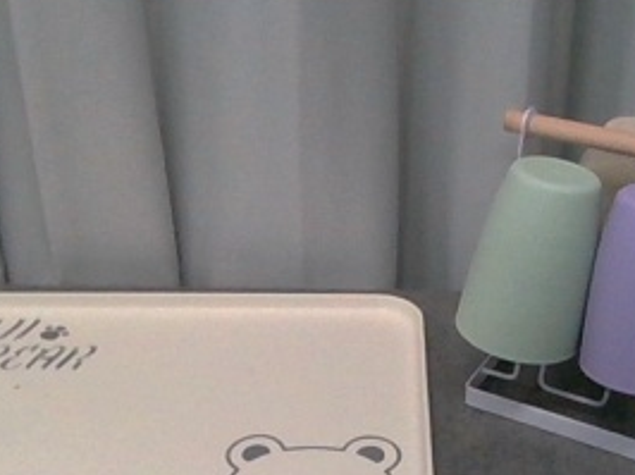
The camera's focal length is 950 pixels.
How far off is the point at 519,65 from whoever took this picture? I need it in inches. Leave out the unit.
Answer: 26.5
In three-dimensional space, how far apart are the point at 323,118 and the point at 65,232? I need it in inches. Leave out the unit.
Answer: 8.8
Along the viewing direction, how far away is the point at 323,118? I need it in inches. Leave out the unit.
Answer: 27.3
